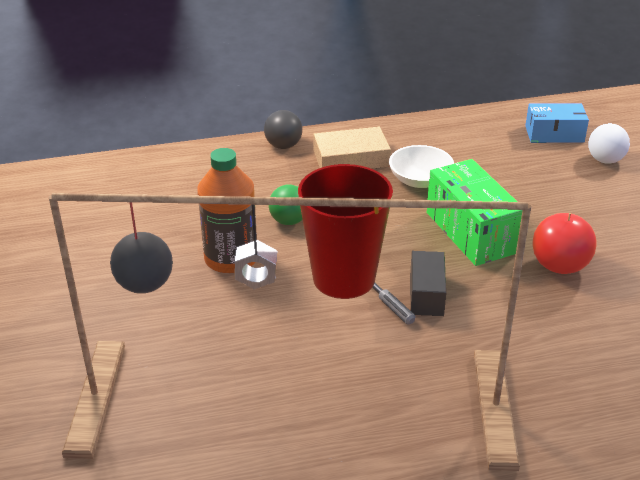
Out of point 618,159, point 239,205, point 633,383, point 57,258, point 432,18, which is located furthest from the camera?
point 432,18

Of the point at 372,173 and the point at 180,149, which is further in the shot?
the point at 180,149

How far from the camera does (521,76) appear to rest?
3469mm

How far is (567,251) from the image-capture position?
44.62 inches

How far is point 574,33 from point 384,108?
0.97 meters

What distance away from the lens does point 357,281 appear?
904 millimetres

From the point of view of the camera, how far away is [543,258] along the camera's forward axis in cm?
115.4

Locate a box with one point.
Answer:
(474, 226)

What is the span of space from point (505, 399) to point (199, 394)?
0.32m

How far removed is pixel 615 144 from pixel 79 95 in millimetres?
2426

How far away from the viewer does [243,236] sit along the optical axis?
1.16 metres

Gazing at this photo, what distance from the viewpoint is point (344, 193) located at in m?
0.92

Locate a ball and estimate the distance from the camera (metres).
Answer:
[141, 262], 0.869 metres

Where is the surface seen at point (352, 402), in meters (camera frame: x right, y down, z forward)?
(0.034, 0.172, 1.012)

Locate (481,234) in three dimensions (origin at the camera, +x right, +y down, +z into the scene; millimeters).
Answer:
(197, -7, 1160)

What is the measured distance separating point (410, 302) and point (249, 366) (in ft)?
0.69

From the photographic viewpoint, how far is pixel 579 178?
4.410 feet

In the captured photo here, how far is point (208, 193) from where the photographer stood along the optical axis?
1.12 metres

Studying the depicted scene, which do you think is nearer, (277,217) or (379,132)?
(277,217)
